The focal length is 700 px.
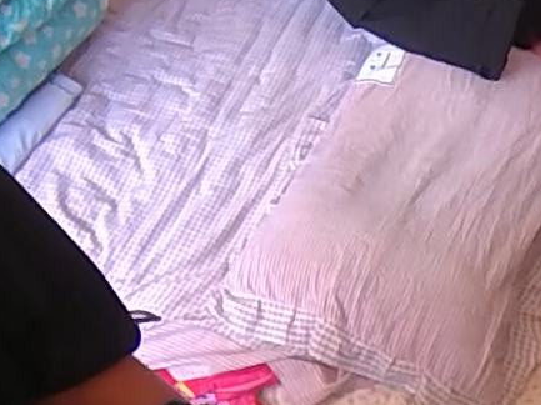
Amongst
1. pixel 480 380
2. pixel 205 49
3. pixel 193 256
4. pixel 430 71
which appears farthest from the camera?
pixel 205 49

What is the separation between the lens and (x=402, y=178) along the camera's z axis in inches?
41.67

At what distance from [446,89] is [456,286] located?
35.8cm

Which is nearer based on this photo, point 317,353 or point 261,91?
point 317,353

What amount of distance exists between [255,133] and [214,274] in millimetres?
280

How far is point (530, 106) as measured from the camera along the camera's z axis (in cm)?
110.8

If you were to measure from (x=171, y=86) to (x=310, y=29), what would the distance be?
0.290m

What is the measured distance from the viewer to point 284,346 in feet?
3.148

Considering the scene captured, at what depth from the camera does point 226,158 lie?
1.176 m

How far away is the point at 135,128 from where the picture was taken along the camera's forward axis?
3.998 feet

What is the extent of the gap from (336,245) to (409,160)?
0.201 m

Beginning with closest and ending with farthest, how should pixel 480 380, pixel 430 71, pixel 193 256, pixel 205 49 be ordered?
pixel 480 380, pixel 193 256, pixel 430 71, pixel 205 49

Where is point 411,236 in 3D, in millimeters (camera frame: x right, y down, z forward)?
(196, 48, 978)

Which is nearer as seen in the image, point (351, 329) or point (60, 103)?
point (351, 329)

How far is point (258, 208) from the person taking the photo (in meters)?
1.101

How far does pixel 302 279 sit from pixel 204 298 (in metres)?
0.156

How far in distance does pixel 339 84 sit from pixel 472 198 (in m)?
0.347

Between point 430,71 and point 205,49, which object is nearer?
point 430,71

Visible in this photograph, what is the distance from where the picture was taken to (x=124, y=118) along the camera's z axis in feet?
4.071

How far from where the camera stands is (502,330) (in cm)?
93.9

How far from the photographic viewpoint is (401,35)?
120.6 centimetres

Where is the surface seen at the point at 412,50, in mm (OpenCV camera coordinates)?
(239, -255, 1188)

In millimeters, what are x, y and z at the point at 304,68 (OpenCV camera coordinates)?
(62, -250, 1306)
